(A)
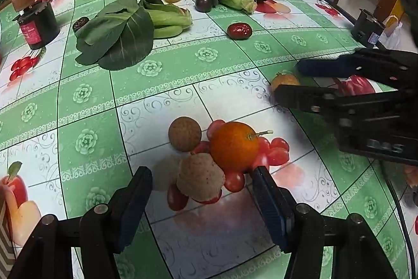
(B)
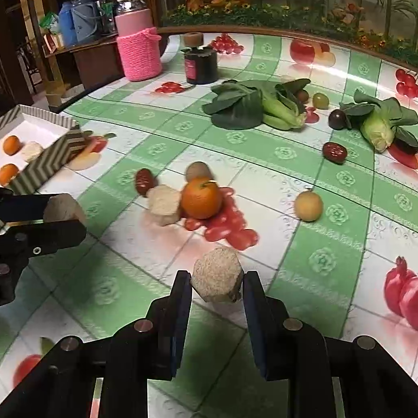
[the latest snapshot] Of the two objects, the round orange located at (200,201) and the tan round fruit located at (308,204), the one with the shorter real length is the tan round fruit.
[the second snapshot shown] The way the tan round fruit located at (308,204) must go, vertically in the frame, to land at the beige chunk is down.
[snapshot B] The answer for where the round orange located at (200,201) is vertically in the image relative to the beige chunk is up.
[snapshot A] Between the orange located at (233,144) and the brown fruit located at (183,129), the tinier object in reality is the brown fruit.
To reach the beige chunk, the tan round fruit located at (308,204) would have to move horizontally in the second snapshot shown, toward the left.
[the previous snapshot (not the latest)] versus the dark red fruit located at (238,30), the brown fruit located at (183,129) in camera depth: closer
